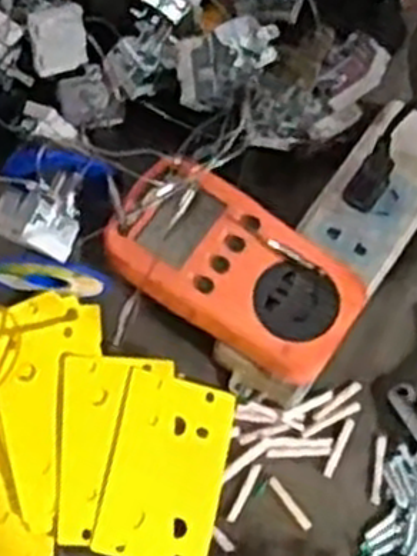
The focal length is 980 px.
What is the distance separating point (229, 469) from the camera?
52.5 cm

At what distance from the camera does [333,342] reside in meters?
0.487

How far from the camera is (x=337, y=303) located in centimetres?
49.1

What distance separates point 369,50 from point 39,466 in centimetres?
28.6

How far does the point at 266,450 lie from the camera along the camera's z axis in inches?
20.83

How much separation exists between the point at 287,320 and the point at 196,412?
8.0 cm

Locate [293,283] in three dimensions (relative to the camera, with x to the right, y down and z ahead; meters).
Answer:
(0.042, 0.003, 0.494)

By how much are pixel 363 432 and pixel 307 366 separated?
0.074m

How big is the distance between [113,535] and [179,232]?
15.7 centimetres

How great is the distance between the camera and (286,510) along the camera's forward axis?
52.2 cm

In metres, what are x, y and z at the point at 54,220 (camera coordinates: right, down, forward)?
(-0.075, -0.028, 0.475)

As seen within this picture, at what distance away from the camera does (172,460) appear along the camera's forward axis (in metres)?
0.517

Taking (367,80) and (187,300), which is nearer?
(187,300)

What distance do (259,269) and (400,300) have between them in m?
0.113

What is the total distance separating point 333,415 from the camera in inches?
21.24

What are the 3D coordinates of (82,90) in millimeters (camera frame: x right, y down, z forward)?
(-73, -108, 558)

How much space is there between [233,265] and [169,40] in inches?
5.57

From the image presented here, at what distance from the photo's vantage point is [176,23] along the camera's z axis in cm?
55.7

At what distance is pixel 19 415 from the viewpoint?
0.509 metres
